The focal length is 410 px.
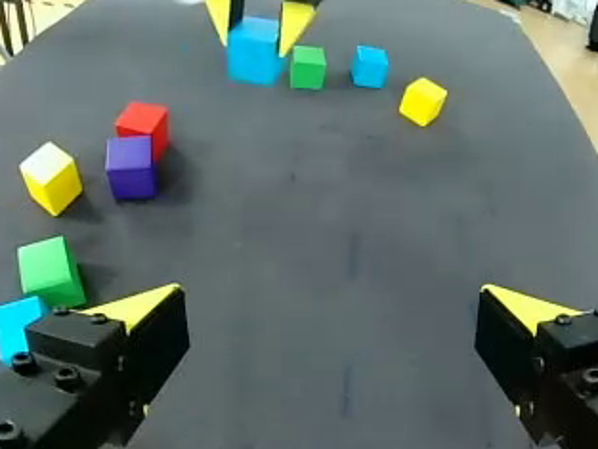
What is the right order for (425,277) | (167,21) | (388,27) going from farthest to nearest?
(388,27) → (167,21) → (425,277)

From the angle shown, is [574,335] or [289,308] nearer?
[574,335]

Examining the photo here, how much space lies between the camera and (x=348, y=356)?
22.0cm

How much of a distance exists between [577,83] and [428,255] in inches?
118.53

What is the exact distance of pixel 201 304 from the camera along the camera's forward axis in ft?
0.741

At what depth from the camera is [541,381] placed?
0.067 m

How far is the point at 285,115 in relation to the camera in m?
0.337

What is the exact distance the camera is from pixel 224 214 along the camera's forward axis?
0.266 metres

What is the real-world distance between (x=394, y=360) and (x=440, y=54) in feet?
1.328

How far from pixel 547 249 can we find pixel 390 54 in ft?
0.949

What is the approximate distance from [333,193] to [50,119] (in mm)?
245

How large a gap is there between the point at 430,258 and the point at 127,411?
0.232 metres

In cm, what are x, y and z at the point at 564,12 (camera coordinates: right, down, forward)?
(305.5, -234.5, 343.1)

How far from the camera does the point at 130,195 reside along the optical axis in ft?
0.839

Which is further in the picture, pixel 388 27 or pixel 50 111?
pixel 388 27

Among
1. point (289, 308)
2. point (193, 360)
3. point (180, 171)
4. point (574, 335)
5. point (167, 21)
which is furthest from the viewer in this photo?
point (167, 21)

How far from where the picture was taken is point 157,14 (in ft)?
1.371

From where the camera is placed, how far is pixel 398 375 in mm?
215

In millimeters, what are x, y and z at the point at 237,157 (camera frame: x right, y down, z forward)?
(-46, -49, 300)

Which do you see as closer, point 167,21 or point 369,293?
point 369,293

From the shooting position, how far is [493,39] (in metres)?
0.541

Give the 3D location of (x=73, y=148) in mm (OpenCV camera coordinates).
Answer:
(-177, -51, 276)

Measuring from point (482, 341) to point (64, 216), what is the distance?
0.252 m
